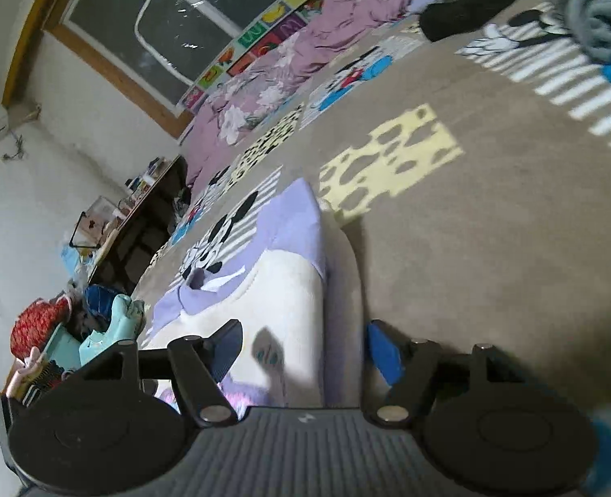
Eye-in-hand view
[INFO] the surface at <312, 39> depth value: 107 centimetres
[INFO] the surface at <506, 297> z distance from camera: 10 centimetres
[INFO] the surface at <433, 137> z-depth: 21 centimetres
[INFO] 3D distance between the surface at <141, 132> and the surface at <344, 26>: 146 centimetres
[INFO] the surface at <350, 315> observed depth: 14 centimetres
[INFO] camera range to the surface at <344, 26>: 99 centimetres
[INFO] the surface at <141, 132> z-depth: 172 centimetres
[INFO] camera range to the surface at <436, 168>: 19 centimetres
